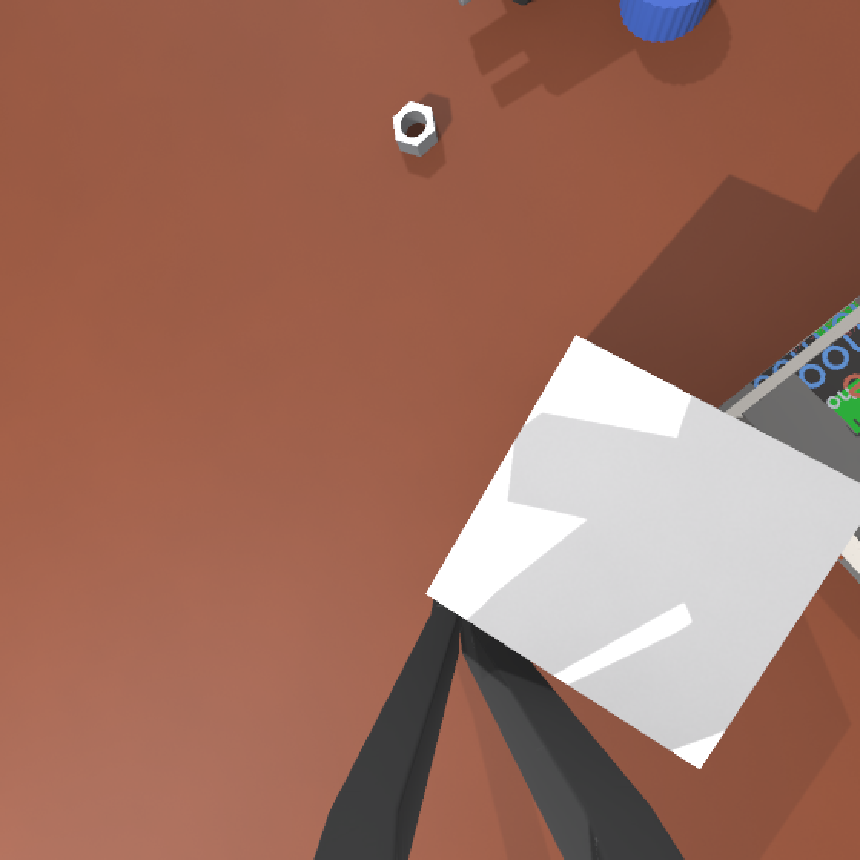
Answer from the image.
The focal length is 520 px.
Prompt: Which side of the fingers is the block near (x=647, y=549) on, and how far over?
Response: Right by 3.3cm.

Prompt: Robot, is the nut near (x=413, y=117) under 7.1cm from your finger tips?
Response: No.

Prompt: Which way should you move, and how far in each direction, so you point directly at point (x=269, y=260)?
Response: Left by 6.4cm; up by 11.2cm.

Prompt: How far forward of the tool tip is point (x=426, y=138), along the tool axis?
Response: 2.2cm.

